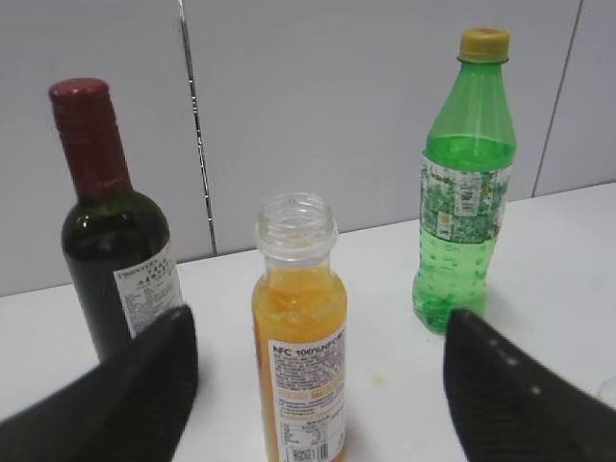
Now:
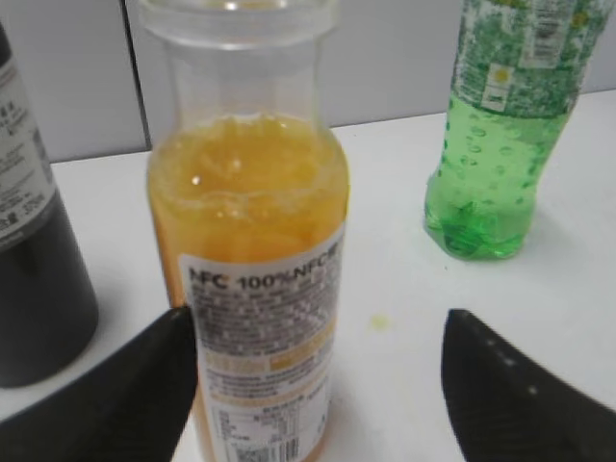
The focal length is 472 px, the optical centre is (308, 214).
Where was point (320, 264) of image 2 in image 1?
[334, 343]
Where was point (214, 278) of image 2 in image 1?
[285, 350]
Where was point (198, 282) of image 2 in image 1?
[277, 352]
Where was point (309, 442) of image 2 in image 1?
[334, 449]
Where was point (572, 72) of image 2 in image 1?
[488, 217]
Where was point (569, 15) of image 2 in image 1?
[479, 188]
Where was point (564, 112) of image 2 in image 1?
[489, 238]
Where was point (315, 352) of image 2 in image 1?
[333, 390]
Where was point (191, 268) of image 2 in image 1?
[274, 345]
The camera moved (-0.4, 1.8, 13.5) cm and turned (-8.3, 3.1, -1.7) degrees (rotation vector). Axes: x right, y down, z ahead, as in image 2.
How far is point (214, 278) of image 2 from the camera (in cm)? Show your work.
Same point in image 1: (285, 350)
Lens distortion: small
Without the rotation = (285, 350) rotated by (8.3, -3.1, 1.7) degrees = (257, 278)
Parallax in x = 257 − 214 = 43 px
Pixels from centre = 257 − 308 = -51 px
Depth = (focal length × move right − pixels from centre × move ahead) / parallax = (472 × (-0.4) − (-51) × 13.5) / 43 = (-188.8 − (-688.5)) / 43 = 499.7 / 43 = 11.6 cm
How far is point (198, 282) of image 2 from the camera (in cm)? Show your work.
Same point in image 1: (277, 352)
Lens distortion: small
Without the rotation = (277, 352) rotated by (8.3, -3.1, 1.7) degrees = (250, 280)
Parallax in x = 250 − 198 = 52 px
Pixels from centre = 250 − 308 = -58 px
Depth = (focal length × move right − pixels from centre × move ahead) / parallax = (472 × (-0.4) − (-58) × 13.5) / 52 = (-188.8 − (-783)) / 52 = 594.2 / 52 = 11.4 cm
